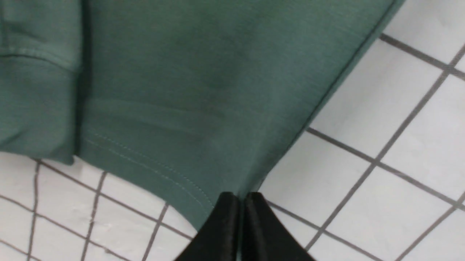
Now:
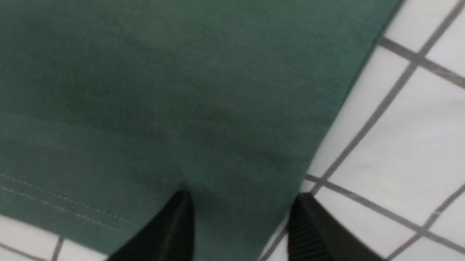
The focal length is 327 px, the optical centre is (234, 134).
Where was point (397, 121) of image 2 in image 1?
[435, 113]
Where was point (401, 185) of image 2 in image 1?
[438, 163]
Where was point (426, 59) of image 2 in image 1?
[456, 67]
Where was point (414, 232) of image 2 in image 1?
[449, 204]
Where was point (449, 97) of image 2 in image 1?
out of view
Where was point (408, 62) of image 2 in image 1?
[443, 69]
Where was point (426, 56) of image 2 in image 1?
[456, 64]
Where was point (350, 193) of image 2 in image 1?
[397, 169]
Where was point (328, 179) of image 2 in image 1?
[380, 158]
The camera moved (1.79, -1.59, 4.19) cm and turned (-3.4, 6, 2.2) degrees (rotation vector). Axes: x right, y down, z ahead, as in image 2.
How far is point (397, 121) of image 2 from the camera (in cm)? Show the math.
Same point in image 1: (435, 113)
Lens distortion: small
Corrected for the turn = (435, 113) rotated by (3.4, -6, -2.2) degrees = (390, 88)
Parallax in y = 88 - 121 = -33 px
Pixels from centre = 88 - 134 = -46 px
Depth = (focal length × move down - pixels from centre × move ahead) / parallax = (327 × (-1.59) - (-46) × 4.19) / (-33) = (-519.93 - (-192.74)) / (-33) = -327.19 / (-33) = 9.9 cm
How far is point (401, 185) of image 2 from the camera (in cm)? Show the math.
Same point in image 1: (438, 163)
Lens distortion: small
Corrected for the turn = (438, 163) rotated by (3.4, -6, -2.2) degrees = (393, 136)
Parallax in y = 136 - 185 = -49 px
Pixels from centre = 136 - 134 = 2 px
Depth = (focal length × move down - pixels from centre × move ahead) / parallax = (327 × (-1.59) - 2 × 4.19) / (-49) = (-519.93 - 8.38) / (-49) = -528.31 / (-49) = 10.8 cm
